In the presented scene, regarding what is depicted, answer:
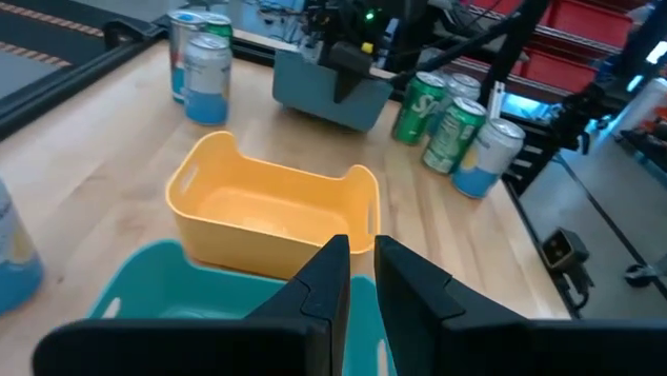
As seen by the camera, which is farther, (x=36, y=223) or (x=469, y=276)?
(x=469, y=276)

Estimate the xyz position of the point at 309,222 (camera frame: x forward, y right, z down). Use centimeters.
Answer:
(43.0, -3.0, 4.4)

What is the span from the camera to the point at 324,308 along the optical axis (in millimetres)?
61

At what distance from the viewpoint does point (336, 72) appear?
517mm

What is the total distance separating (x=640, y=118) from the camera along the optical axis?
3.23 m

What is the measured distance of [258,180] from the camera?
432 millimetres

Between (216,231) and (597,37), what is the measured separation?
3.50 m

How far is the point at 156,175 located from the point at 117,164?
50 millimetres

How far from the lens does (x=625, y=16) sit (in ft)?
8.55

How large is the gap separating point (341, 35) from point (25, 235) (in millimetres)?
401

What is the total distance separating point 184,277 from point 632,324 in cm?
30.4

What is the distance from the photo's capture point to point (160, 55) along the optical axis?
0.68m

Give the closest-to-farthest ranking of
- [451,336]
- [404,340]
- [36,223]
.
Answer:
1. [451,336]
2. [404,340]
3. [36,223]

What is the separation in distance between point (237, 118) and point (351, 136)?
204 millimetres

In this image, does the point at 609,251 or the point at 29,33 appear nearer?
the point at 609,251

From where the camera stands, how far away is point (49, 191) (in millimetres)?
374

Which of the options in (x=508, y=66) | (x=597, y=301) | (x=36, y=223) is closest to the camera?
(x=36, y=223)

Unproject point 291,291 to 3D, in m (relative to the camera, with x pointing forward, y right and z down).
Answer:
(0.067, -0.008, 0.020)

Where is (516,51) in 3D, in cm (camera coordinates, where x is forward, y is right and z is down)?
(71.4, 38.6, -28.9)

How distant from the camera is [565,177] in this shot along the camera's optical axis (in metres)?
2.64

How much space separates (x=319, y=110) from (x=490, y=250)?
1.117ft

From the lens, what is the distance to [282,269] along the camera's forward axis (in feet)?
1.11
